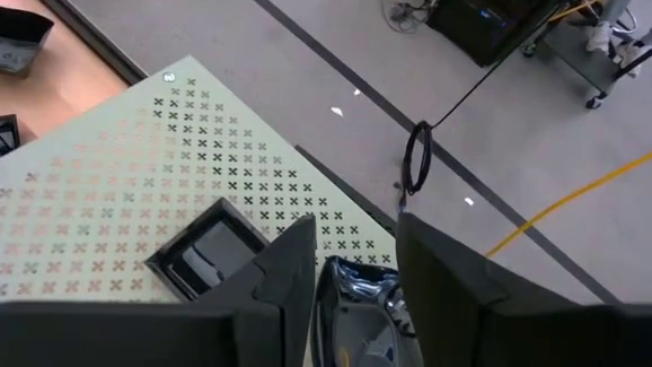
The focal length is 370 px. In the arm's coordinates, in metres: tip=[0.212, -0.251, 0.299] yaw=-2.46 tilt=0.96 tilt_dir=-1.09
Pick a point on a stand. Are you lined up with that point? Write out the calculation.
Stand: pixel (205, 247)
Spot straight below the gripper: (269, 318)
Error right in the image ≈ -0.044 m
Error up in the image ≈ 0.037 m
Image right, in the arm's axes = (cos(yaw), sin(yaw)) = (cos(-2.46), sin(-2.46)) = (-0.777, -0.630)
Image up, in the arm's axes = (-sin(yaw), cos(yaw)) = (0.630, -0.777)
Move = error right * image right + error up * image up = -0.044 * (-0.777, -0.630) + 0.037 * (0.630, -0.777) = (0.057, -0.001) m
Target = tip + move = (0.212, -0.251) + (0.057, -0.001) = (0.269, -0.252) m
Distance to move = sqrt(0.057^2 + (-0.001)^2) = 0.057 m
Lined up (within 0.02 m)? 0.057 >= 0.02, so no
